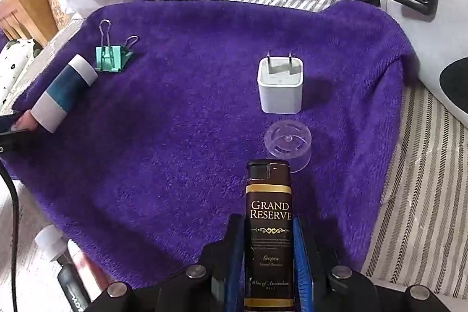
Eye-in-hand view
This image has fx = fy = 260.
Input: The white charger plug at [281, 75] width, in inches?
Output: 1.1 in
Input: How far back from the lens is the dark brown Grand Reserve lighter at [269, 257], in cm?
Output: 11.0 cm
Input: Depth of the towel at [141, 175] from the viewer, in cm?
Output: 16.2 cm
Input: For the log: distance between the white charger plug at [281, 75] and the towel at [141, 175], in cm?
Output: 11.5 cm
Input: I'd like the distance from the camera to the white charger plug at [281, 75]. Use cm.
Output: 15.2 cm
